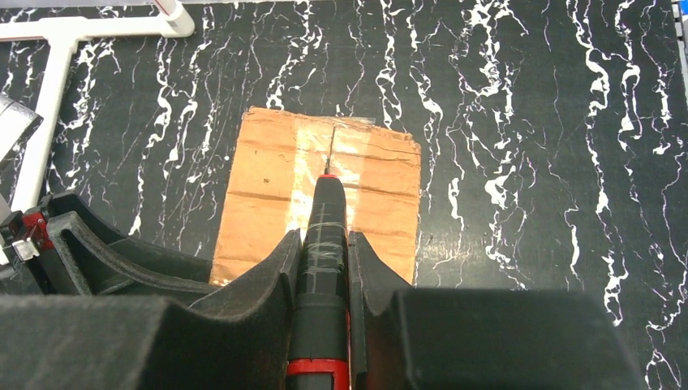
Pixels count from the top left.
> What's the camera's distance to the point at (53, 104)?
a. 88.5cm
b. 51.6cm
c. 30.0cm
b. 51.6cm
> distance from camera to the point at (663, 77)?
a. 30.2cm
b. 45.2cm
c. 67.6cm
b. 45.2cm
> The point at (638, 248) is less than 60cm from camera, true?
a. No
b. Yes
b. Yes
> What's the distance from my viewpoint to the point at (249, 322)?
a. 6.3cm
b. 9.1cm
a. 6.3cm
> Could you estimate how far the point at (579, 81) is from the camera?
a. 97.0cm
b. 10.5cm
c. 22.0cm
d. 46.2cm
d. 46.2cm
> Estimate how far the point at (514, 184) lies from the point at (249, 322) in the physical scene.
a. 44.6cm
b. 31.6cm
a. 44.6cm
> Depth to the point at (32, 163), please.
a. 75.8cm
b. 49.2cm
b. 49.2cm
